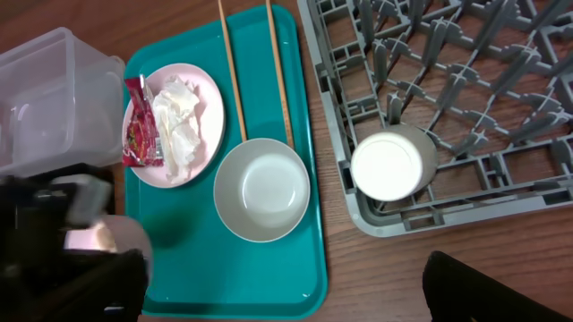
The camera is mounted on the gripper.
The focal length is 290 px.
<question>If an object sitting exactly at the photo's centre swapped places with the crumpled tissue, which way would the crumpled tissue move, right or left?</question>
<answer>right</answer>
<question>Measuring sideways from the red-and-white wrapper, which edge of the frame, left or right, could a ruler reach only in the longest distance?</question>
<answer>right</answer>
